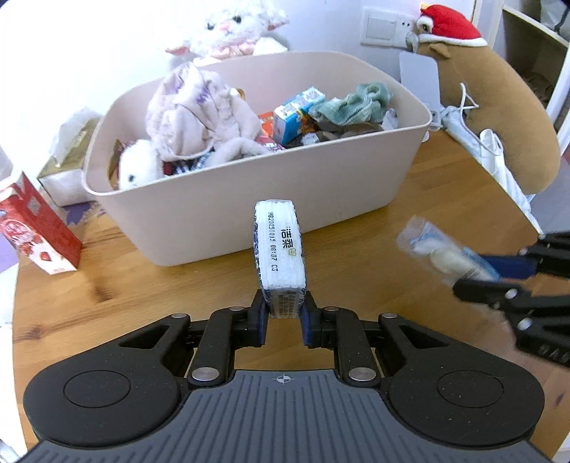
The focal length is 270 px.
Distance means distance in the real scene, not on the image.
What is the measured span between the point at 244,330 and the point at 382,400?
0.183ft

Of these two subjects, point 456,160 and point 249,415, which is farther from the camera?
point 456,160

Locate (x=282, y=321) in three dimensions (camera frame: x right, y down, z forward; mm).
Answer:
(-5, 76, 228)

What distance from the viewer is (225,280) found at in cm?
24.8

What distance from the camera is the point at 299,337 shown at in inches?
8.62

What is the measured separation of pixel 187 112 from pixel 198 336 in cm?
19.6

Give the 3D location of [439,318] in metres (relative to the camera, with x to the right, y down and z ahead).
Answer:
(0.152, 0.083, 0.225)

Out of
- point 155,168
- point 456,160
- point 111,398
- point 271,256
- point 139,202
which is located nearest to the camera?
point 111,398

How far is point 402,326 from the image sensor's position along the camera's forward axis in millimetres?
83

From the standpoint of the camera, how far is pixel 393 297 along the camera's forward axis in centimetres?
23.9

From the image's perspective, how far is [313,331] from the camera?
9.3cm

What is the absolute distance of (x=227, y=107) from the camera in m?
0.232

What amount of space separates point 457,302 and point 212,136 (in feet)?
0.993

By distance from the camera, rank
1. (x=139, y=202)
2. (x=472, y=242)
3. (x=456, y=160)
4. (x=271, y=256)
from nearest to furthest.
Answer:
1. (x=271, y=256)
2. (x=139, y=202)
3. (x=472, y=242)
4. (x=456, y=160)

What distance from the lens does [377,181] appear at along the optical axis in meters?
0.244

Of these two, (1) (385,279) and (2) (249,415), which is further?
(1) (385,279)

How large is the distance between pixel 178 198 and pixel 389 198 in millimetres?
221

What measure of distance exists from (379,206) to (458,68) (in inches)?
15.27

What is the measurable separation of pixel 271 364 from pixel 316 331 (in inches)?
5.38

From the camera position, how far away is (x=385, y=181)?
25.0cm

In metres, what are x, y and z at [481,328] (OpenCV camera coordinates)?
(0.205, 0.098, 0.211)

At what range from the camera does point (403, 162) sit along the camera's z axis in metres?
0.234

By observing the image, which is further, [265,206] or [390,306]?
[390,306]
